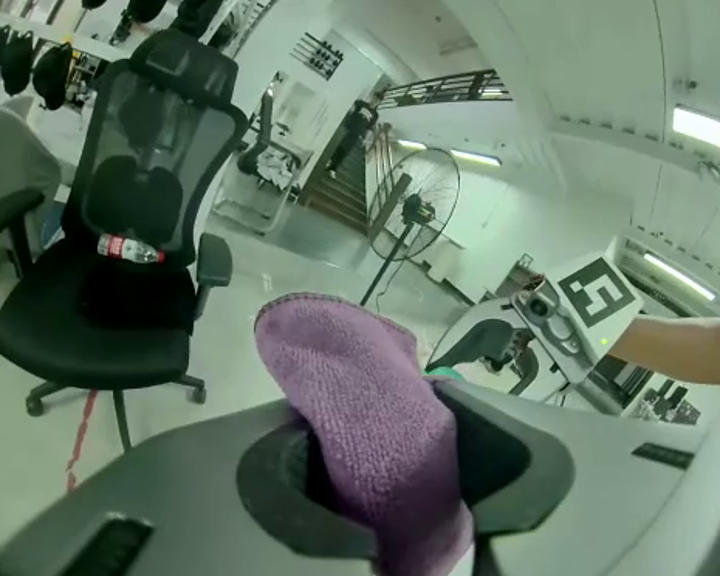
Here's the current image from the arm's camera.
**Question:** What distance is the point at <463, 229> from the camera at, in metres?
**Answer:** 3.839 m

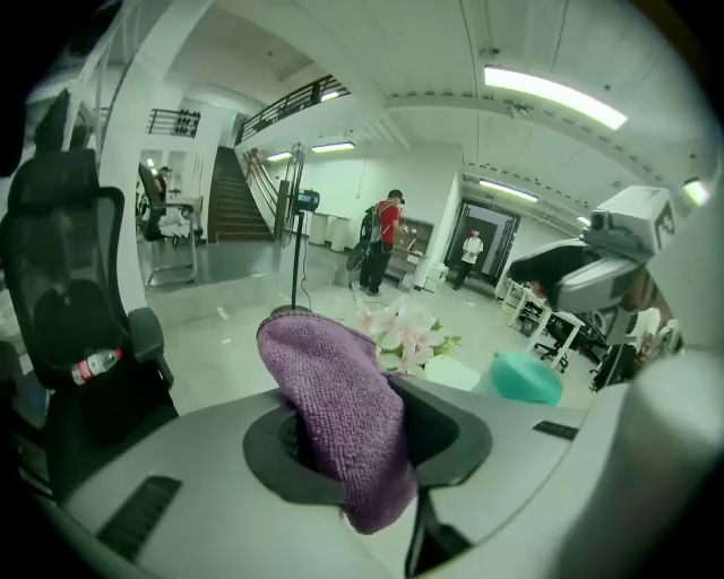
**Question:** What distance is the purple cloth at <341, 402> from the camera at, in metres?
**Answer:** 0.068 m

